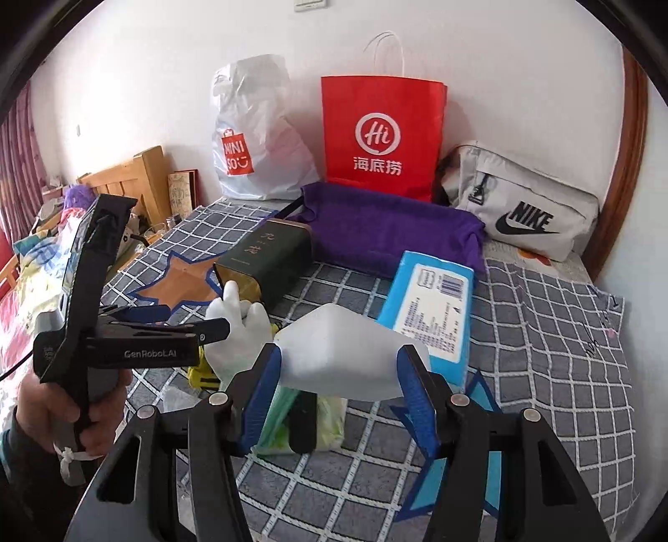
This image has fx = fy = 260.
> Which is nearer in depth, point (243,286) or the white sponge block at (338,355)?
The white sponge block at (338,355) is the nearer one.
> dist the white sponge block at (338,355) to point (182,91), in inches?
~38.3 in
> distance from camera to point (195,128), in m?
About 0.652 m from the camera.
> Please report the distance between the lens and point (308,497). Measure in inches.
I'd say 6.2 in.
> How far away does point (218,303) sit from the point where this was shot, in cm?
The depth is 23.7 cm.
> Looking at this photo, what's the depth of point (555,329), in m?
Approximately 0.273 m.
